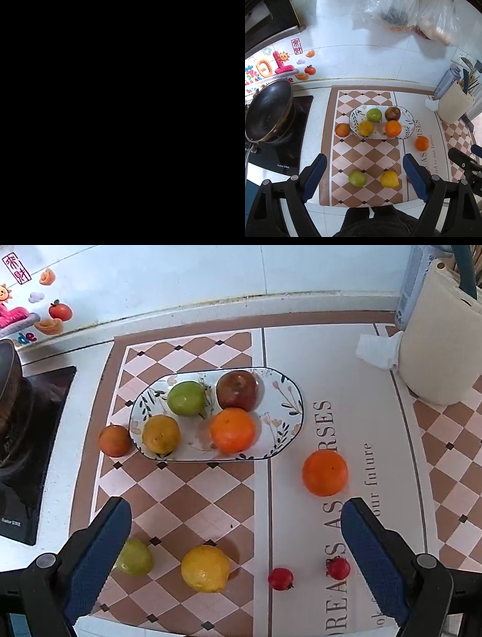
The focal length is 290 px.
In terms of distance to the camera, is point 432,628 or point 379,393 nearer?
point 432,628

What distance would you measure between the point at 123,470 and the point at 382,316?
57.4 cm

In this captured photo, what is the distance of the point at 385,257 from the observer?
39.9 centimetres

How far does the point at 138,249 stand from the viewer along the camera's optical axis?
0.393 metres

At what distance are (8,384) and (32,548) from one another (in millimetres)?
304

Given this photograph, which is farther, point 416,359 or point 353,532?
point 416,359

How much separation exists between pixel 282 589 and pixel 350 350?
1.335 ft

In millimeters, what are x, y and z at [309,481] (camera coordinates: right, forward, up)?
(90, 369, -54)

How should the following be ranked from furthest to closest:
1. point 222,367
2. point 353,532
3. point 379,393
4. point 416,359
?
1. point 222,367
2. point 379,393
3. point 416,359
4. point 353,532

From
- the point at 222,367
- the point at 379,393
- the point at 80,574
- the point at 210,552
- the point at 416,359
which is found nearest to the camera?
the point at 80,574

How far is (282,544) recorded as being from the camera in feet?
1.219

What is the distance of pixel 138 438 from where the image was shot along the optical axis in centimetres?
44.2

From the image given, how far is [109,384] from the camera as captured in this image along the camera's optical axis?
1.741 feet

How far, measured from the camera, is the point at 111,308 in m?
0.514

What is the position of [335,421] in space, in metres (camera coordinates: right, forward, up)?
(0.146, 0.431, 0.029)

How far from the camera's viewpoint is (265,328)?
52.5 centimetres

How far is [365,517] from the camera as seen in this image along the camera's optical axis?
0.321 ft

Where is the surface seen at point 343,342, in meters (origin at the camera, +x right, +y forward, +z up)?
(0.191, 0.487, 0.178)

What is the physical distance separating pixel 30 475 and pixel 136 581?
31.6 centimetres

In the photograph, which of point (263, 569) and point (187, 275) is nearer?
point (263, 569)

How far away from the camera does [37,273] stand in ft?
1.288

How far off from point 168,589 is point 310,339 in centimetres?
48.0

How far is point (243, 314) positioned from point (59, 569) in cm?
55.5
